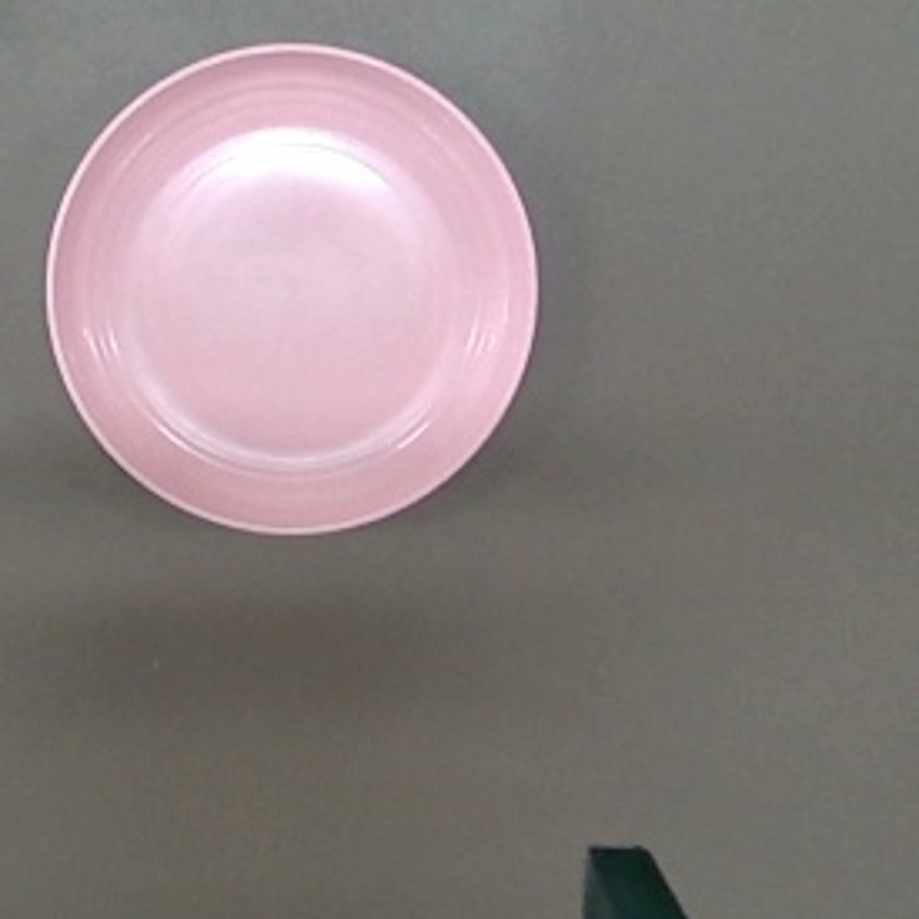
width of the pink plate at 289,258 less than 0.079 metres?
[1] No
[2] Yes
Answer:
1
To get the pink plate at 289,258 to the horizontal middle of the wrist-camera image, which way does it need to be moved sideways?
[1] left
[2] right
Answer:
2
